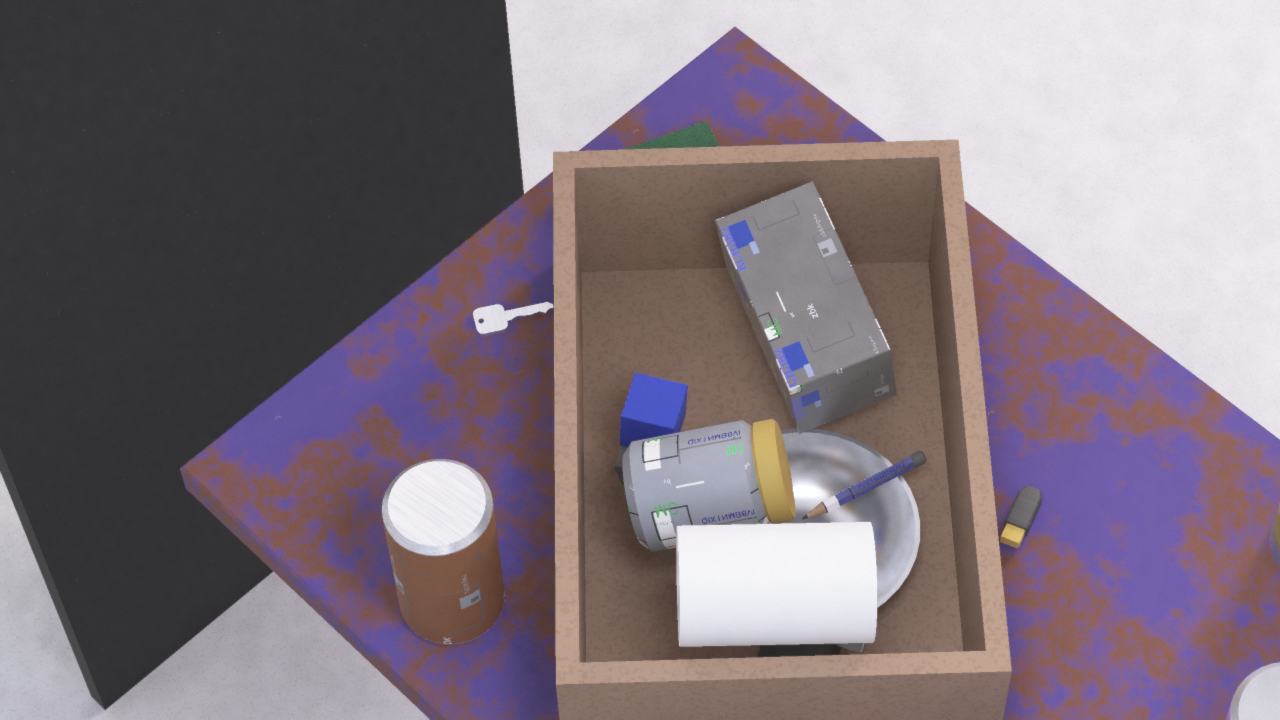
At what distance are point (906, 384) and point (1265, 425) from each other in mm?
927

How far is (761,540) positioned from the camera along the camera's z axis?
5.443 feet

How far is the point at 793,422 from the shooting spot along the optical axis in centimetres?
189.8

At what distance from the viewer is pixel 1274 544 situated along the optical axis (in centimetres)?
183.1

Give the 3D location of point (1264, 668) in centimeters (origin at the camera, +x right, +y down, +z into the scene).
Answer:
(35.8, 17.7, 167.7)

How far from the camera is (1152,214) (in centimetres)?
287.6

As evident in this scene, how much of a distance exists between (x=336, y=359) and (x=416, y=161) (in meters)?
0.511

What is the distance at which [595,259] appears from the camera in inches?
76.95

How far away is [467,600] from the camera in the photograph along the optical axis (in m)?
1.773

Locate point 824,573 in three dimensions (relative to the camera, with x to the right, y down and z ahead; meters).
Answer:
(0.104, 0.120, 1.648)

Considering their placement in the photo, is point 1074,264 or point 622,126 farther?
point 1074,264

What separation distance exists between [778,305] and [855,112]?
3.851ft

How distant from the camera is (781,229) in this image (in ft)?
5.998

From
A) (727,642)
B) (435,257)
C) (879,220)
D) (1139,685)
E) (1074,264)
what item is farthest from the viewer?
(1074,264)

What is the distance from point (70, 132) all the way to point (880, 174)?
58.1 centimetres

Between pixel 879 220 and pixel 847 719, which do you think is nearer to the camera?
pixel 847 719

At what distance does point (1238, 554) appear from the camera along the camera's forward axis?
184.1 cm
